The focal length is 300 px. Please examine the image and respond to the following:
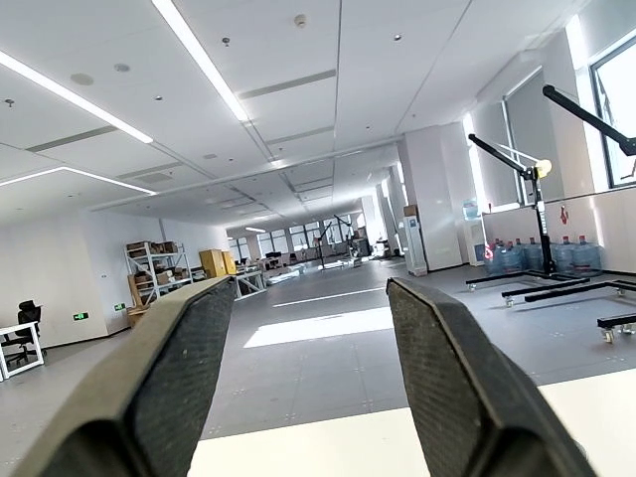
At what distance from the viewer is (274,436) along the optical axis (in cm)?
48.3

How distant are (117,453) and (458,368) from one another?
6.2 centimetres

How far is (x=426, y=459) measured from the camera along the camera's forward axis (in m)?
0.074

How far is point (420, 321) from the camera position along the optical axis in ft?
0.244

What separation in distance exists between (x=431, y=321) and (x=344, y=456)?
42.1cm

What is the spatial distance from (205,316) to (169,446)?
0.029 metres

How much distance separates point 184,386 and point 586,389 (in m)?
0.577

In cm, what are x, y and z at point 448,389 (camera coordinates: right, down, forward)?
(2.7, 2.6, 6.1)

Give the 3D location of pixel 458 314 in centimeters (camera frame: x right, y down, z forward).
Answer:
(3.1, 1.2, 6.7)

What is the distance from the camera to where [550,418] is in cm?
4.7

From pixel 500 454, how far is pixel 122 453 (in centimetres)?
6.3

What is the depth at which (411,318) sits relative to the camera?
0.264ft

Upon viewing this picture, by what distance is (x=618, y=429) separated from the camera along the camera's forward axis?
13.61 inches

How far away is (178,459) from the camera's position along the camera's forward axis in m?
0.066

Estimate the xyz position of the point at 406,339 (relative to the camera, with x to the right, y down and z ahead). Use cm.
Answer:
(2.5, 2.2, 8.5)

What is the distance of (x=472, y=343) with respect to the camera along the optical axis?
0.060m

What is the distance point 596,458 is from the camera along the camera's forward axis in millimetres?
315

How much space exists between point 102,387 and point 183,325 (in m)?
0.018
